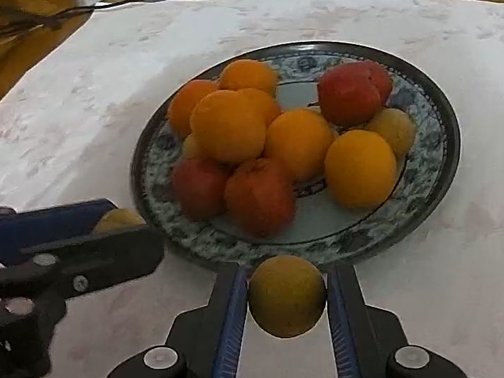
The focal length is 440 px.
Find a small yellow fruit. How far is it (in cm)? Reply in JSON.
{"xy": [392, 126], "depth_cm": 20.6}
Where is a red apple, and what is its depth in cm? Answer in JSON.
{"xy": [199, 180], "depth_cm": 19.9}
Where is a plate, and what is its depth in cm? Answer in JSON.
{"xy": [325, 231], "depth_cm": 19.8}
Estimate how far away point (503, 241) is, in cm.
18.2
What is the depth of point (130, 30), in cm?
40.8
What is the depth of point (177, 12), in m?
0.42
